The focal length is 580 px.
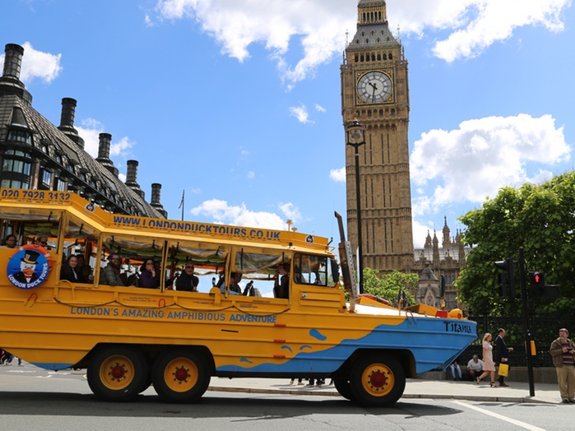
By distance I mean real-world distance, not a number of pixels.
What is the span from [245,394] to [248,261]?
4.97 meters

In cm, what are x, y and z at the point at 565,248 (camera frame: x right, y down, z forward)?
(1116, 134, 2362)

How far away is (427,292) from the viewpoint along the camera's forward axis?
64989mm

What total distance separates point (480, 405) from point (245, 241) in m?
5.86

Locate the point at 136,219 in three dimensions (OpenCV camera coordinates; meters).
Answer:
(-2.80, 0.07, 10.74)

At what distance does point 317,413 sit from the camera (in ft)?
30.7

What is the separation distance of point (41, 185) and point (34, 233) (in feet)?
156

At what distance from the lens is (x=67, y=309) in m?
9.84

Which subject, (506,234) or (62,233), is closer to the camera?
(62,233)

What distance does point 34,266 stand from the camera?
386 inches

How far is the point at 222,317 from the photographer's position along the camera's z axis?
10265 millimetres

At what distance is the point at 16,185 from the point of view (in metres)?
50.6

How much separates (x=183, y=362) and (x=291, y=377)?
6.55 ft

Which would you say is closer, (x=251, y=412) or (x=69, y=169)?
(x=251, y=412)

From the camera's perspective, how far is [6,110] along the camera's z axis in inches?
2145

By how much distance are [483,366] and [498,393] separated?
12.6 feet

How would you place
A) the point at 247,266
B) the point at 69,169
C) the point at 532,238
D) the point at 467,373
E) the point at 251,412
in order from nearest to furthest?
the point at 251,412
the point at 247,266
the point at 467,373
the point at 532,238
the point at 69,169

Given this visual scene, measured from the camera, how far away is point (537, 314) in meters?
23.0

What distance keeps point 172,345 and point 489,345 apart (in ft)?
38.0

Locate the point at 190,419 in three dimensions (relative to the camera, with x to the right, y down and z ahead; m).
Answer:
(-1.37, 2.86, 8.19)

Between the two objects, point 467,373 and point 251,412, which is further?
point 467,373

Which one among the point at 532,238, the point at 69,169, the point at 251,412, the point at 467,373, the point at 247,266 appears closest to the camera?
the point at 251,412

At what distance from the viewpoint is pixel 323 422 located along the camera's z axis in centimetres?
826
